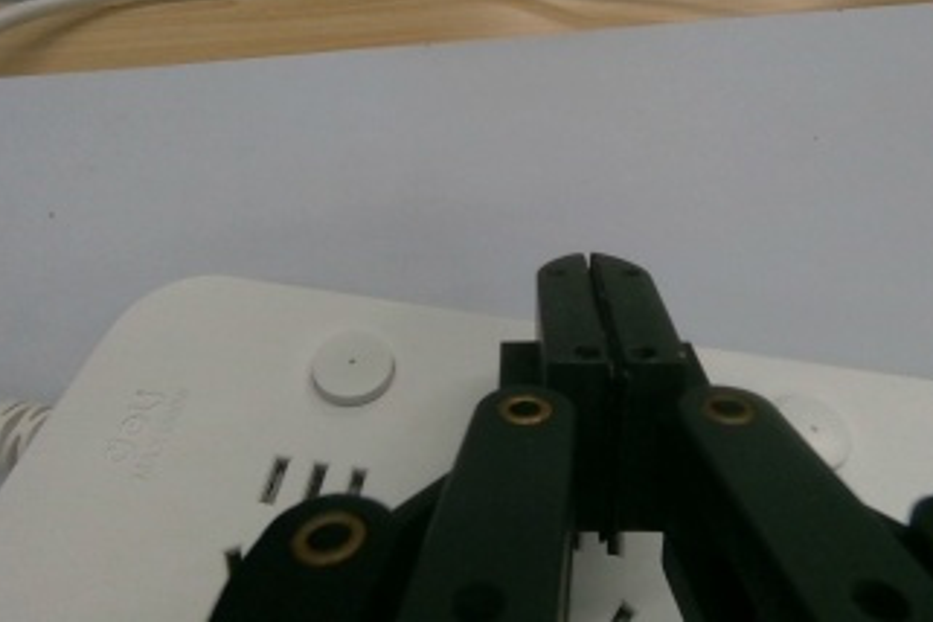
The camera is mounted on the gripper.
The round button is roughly 0.014 meters across.
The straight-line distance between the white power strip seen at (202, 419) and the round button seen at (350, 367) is 0.025 meters.
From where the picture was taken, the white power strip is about 0.105 meters away.
